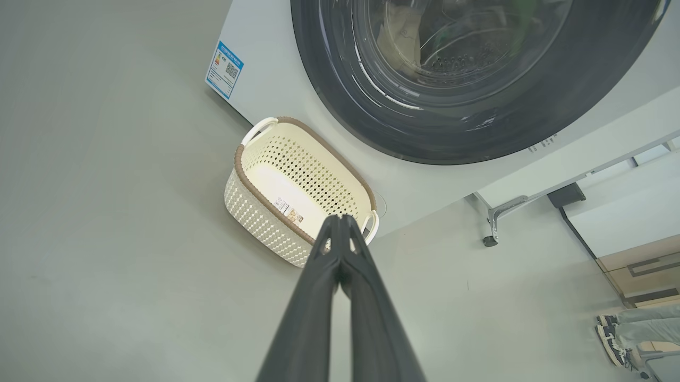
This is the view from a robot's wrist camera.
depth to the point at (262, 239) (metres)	0.49
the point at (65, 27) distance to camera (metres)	0.48
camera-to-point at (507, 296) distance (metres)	1.08
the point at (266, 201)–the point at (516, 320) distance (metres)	1.17
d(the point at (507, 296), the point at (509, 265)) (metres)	0.24
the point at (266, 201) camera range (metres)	0.40
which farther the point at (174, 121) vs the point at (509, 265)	point at (509, 265)
